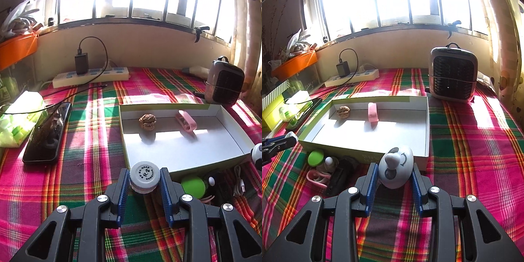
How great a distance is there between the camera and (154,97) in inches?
13.42

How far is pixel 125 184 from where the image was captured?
0.097 meters

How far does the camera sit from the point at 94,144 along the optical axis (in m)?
0.220

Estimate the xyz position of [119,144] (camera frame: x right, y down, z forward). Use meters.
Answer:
(-0.018, 0.021, 0.224)

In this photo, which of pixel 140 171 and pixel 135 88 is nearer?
pixel 140 171

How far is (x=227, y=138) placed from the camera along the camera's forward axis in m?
0.240

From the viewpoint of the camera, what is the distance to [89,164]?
19.2 centimetres

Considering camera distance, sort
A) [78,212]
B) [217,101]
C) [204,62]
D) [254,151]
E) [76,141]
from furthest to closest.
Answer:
1. [204,62]
2. [217,101]
3. [76,141]
4. [254,151]
5. [78,212]

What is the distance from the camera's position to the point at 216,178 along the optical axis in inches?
6.05

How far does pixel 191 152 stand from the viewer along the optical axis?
212 mm

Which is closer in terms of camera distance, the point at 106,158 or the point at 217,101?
the point at 106,158

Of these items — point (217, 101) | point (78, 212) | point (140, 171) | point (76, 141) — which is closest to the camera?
point (78, 212)

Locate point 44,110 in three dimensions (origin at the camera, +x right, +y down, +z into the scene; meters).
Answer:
(-0.208, -0.051, 0.277)

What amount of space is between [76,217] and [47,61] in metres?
0.571

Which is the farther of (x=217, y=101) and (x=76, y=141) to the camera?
(x=217, y=101)

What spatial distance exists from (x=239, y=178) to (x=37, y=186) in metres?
0.320

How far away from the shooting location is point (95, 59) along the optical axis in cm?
47.5

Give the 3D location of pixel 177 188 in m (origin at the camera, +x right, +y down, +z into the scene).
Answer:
(0.033, 0.040, 0.087)

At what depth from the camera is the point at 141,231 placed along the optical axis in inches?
4.97

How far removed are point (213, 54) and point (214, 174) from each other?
647 millimetres

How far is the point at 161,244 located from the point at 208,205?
0.095 m

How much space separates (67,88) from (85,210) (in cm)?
40.3

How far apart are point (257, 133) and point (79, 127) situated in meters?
0.449
